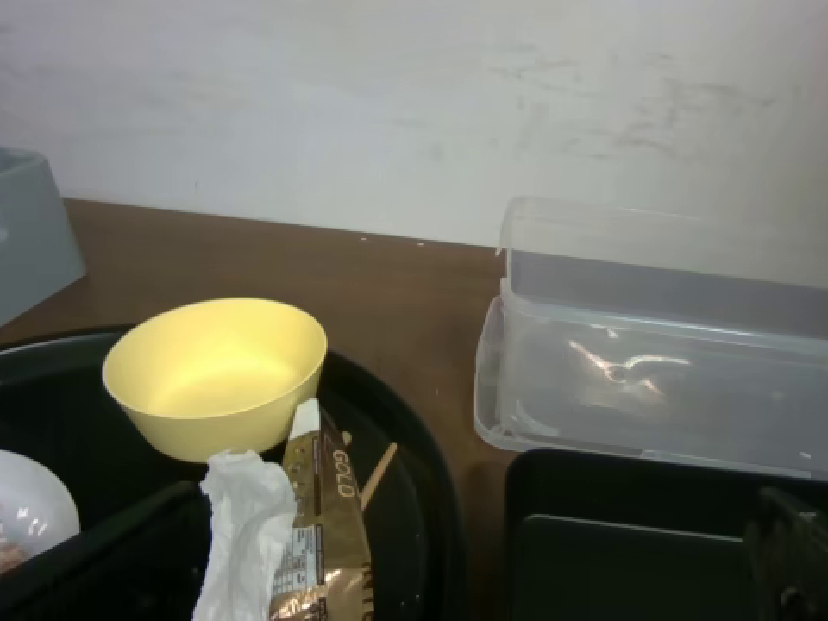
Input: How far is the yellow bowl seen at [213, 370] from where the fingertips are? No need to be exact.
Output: 13 in
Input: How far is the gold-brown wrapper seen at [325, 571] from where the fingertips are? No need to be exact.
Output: 6 in
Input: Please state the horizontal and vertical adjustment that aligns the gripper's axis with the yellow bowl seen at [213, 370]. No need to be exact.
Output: 7 in left / 5 in down
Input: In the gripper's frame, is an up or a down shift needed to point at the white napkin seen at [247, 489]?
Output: down
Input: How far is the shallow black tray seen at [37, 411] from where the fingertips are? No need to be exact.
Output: 14 in
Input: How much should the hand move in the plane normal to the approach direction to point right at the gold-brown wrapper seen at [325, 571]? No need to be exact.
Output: 2 in left / 5 in down
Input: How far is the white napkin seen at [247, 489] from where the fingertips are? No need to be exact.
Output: 6 in
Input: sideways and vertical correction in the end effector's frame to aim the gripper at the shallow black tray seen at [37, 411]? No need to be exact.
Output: 11 in left / 5 in down
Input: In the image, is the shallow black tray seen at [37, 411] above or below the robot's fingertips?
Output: above
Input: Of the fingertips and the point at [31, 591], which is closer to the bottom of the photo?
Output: the point at [31, 591]
